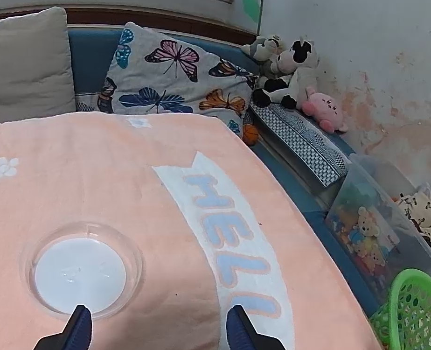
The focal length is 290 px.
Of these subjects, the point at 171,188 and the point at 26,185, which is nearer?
the point at 26,185

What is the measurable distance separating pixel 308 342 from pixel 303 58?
3.877 feet

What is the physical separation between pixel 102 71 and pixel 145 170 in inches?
33.15

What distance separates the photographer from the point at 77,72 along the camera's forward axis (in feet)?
3.122

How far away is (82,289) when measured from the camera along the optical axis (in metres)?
0.185

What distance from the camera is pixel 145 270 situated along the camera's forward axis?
0.219 meters

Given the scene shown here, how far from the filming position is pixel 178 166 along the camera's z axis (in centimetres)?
36.1

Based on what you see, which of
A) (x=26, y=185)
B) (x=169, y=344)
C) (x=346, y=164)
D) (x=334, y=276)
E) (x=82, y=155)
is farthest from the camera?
(x=346, y=164)

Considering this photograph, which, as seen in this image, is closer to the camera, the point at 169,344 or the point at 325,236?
the point at 169,344

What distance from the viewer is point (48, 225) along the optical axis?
0.730 ft

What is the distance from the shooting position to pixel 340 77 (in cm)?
114.8

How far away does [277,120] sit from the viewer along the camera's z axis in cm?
119.6

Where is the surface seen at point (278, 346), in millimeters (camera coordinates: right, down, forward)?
(24, 56, 85)

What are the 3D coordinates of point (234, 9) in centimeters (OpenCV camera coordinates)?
(18.5, -112.8, 171.1)

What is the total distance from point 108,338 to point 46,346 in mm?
109

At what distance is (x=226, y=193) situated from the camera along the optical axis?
0.345 metres

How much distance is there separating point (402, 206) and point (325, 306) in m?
0.675
